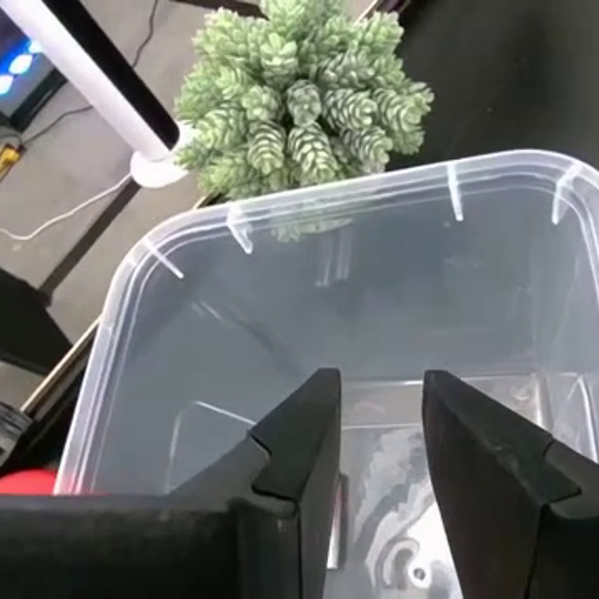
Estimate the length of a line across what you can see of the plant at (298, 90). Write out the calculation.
Real size ≈ 13.1 cm
Endpoints: (178, 113), (404, 71)
Size in pixels = √((404 − 178)² + (113 − 71)²) = 230 px
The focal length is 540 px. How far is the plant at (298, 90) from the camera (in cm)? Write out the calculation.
Depth = focal length × real size ÷ size in pixels = 540 × 13.1 ÷ 230 = 30.8 cm
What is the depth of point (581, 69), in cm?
38.1
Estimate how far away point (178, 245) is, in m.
0.22
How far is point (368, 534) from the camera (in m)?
0.29
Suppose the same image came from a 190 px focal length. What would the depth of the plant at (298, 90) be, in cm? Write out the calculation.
Depth = focal length × real size ÷ size in pixels = 190 × 13.1 ÷ 230 = 10.8 cm
